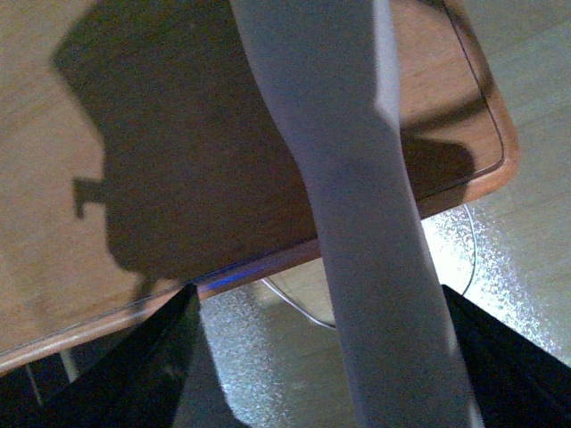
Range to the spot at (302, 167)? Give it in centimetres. The range from the camera to the spot at (302, 167) is 10.1 cm.
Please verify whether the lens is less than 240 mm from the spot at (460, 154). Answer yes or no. Yes.
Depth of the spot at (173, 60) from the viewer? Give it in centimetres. From the lens, the spot at (173, 60) is about 16.1 cm away.
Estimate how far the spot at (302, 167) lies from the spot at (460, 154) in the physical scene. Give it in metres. Between the spot at (460, 154) and the spot at (302, 167), the distance is 0.066 m.
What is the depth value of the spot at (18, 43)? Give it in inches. The depth of the spot at (18, 43) is 7.3 in.
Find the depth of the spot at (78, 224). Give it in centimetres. The distance between the lens and the spot at (78, 224) is 17.7 cm.
